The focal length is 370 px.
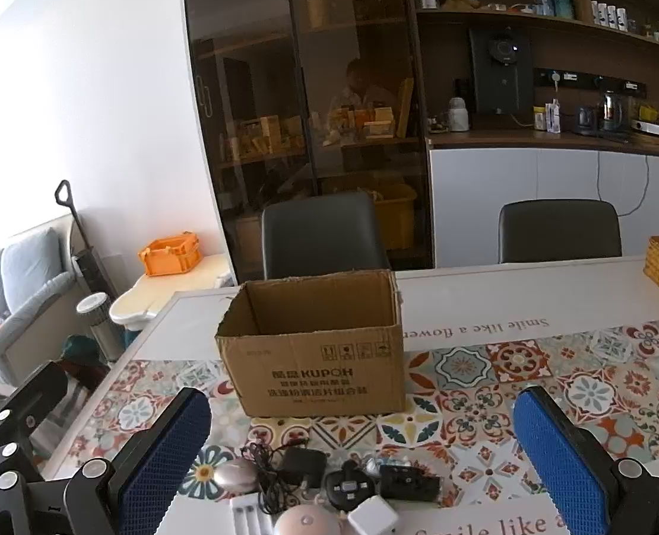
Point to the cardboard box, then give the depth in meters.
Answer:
(315,353), 0.424 meters

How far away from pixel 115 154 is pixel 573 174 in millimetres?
2206

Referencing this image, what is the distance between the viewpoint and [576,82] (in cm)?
123.0

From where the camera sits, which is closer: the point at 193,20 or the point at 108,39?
the point at 193,20

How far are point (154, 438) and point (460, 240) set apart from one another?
1277mm

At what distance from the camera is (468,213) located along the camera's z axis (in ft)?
3.935

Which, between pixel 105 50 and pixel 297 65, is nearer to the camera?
pixel 297 65

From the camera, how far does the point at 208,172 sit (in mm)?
1369

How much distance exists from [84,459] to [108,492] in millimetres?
571

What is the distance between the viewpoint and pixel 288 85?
4.021ft

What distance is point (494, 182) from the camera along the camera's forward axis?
1136 millimetres

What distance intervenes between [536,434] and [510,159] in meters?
1.224

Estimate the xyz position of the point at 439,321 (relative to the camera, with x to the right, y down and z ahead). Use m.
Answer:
(0.202, 0.099, 0.651)

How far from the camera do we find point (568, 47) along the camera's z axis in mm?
1176

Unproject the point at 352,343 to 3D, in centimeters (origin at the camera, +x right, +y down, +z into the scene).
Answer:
(2.6, 8.6, 41.1)

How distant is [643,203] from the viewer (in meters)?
1.023

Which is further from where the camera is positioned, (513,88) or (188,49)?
(513,88)

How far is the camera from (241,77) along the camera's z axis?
1.223 metres
